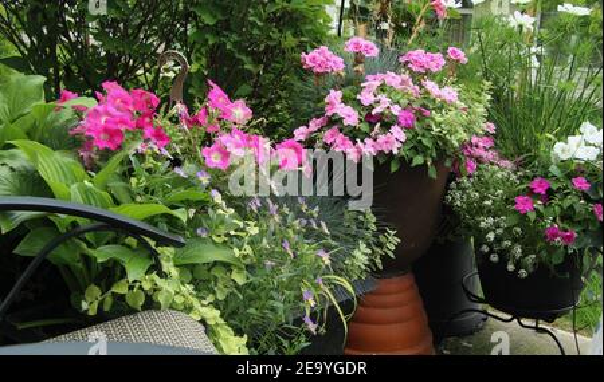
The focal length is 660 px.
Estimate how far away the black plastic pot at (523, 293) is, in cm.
229.1
